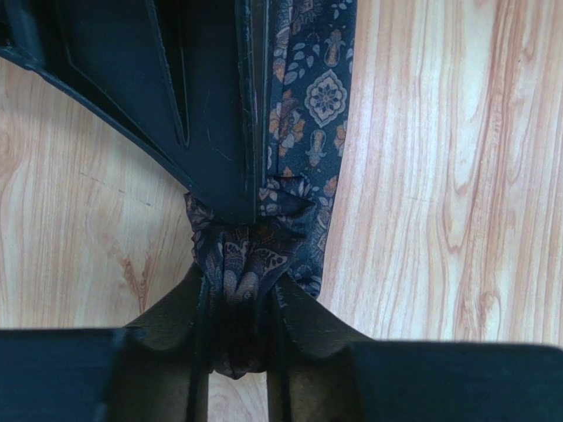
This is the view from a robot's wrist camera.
Is the patterned fabric near (251, 255) less than 2.1 inches away from the gripper tips or not? Return a boolean.
=> true
